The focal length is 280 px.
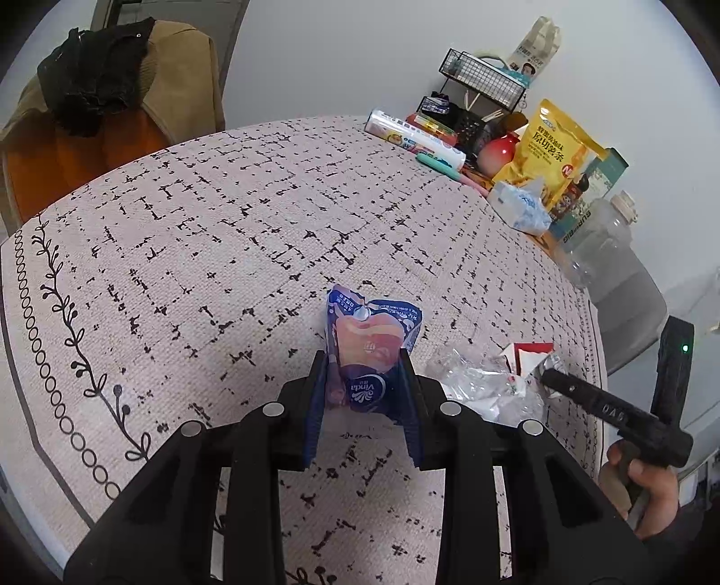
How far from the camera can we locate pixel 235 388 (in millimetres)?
134

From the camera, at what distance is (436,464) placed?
0.064m

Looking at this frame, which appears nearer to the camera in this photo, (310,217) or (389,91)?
(310,217)

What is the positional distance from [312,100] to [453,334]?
4.038 feet

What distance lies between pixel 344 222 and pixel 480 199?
0.335m

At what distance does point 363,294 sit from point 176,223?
6.43 inches

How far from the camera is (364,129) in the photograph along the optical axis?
18.25 inches

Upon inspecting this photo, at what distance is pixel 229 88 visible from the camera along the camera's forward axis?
3.891 feet

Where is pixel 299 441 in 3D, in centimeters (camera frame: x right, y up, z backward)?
(-1.6, -4.2, -6.6)

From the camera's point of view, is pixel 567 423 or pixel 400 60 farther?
pixel 400 60

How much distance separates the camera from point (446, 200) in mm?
393

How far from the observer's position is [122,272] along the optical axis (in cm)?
13.9

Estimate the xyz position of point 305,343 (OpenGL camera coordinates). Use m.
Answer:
(-0.034, -0.034, -0.168)

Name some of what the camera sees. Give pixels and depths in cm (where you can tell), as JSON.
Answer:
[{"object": "wire rack", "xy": [486, 86]}, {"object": "blue Vinda tissue wrapper", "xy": [367, 342], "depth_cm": 12.4}, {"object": "torn red-and-white carton", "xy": [529, 356], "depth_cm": 22.5}, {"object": "patterned tablecloth", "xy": [225, 234], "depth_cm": 19.6}, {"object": "yellow snack bag", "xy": [554, 153], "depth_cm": 48.9}]

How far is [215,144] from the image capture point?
10.71 inches

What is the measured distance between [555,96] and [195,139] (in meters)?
1.006

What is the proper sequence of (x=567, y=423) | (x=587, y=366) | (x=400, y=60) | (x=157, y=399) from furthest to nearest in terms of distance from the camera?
(x=400, y=60)
(x=587, y=366)
(x=567, y=423)
(x=157, y=399)

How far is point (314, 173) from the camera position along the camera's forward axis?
0.985 feet
